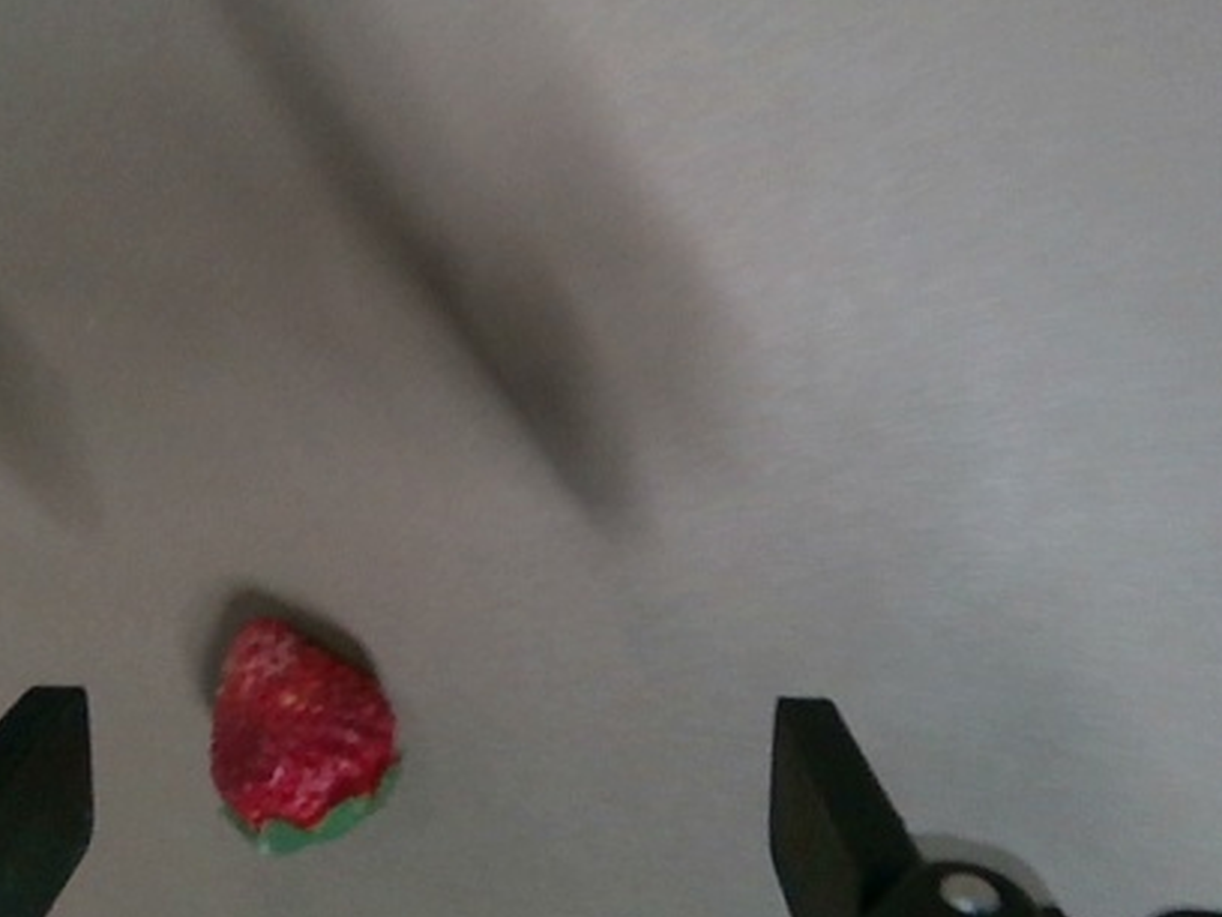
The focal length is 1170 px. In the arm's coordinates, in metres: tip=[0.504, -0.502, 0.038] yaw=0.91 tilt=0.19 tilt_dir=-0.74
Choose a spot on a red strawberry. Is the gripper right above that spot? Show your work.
Red strawberry: at (301, 723)
Where the gripper would land: (450, 622)
Gap right in the image ~ -0.024 m
Gap up in the image ~ -0.011 m
Image right, in the arm's axes = (cos(yaw), sin(yaw)) = (cos(0.91), sin(0.91)) = (0.614, 0.790)
Image up, in the arm's axes = (-sin(yaw), cos(yaw)) = (-0.790, 0.614)
Move = gap right * image right + gap up * image up = -0.024 * (0.614, 0.790) + (-0.011) * (-0.790, 0.614) = (-0.006, -0.026) m
Goal = tip + move = (0.504, -0.502) + (-0.006, -0.026) = (0.498, -0.528) m
Distance to move = sqrt((-0.006)**2 + (-0.026)**2) = 0.027 m
Lined up (within 0.02 m)? 0.027 >= 0.02, so no
